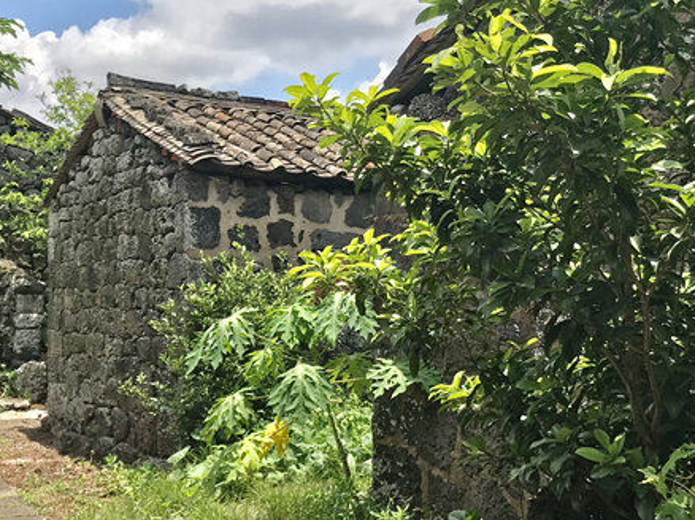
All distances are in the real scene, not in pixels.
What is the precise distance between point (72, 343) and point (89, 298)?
69 cm

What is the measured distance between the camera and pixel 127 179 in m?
8.81

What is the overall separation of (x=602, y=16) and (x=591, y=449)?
52.1 inches

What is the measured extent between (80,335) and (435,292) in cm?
716

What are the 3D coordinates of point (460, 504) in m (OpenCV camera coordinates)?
(0.52, 1.13, 4.38)

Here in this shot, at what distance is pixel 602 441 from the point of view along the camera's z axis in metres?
2.67

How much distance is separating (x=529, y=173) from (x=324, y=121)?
2.22 ft

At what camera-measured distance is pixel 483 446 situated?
11.5 ft

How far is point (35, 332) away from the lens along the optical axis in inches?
530

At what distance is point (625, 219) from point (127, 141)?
22.7 feet

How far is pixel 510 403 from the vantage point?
319cm

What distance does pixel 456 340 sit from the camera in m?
4.13

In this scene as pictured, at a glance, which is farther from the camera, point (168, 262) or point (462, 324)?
point (168, 262)

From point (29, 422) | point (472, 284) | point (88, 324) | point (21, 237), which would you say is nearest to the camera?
point (472, 284)

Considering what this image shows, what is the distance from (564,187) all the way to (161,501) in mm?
4571

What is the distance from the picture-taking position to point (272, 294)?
7501 millimetres

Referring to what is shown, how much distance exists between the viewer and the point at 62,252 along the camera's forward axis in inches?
405

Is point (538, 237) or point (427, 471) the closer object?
point (538, 237)

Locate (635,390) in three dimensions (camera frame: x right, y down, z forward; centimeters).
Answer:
(86, 39, 287)

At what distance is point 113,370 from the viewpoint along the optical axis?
9.00 m

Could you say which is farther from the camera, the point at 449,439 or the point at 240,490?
the point at 240,490

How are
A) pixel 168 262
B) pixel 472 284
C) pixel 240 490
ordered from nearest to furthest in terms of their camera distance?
pixel 472 284 → pixel 240 490 → pixel 168 262

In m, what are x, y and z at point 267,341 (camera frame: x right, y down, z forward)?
(-0.53, 0.54, 6.28)
